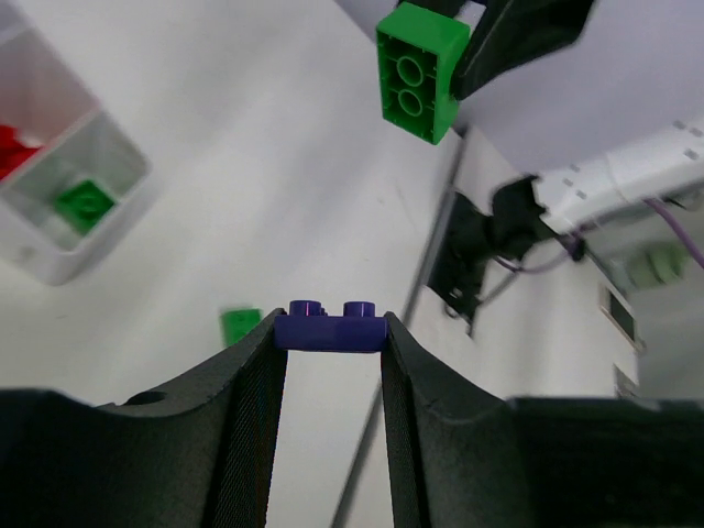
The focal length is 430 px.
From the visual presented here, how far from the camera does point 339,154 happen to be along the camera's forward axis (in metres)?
0.55

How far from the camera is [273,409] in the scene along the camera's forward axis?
4.59 inches

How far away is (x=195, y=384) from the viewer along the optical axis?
0.08 meters

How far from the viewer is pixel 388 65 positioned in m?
0.18

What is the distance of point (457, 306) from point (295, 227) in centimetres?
25.1

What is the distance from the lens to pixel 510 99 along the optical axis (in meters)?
0.73

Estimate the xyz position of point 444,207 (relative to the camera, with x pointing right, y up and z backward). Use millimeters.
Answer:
(143, 90, -652)

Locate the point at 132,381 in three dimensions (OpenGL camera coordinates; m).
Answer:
(-0.164, -0.086, -0.322)

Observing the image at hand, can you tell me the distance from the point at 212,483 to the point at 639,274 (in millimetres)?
1116

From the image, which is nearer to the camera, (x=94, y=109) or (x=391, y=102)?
(x=391, y=102)

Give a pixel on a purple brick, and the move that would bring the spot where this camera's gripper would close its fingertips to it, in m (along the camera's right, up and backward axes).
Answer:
(330, 328), offset (0.000, 0.001, 0.031)

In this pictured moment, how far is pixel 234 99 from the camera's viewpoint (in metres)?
0.47

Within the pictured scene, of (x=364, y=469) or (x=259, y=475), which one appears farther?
(x=364, y=469)

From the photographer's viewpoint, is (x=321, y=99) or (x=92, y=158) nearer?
(x=92, y=158)

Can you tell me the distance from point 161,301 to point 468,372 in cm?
39.7

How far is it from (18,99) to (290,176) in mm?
254

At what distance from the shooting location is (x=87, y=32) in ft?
1.29

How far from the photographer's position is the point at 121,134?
298 millimetres
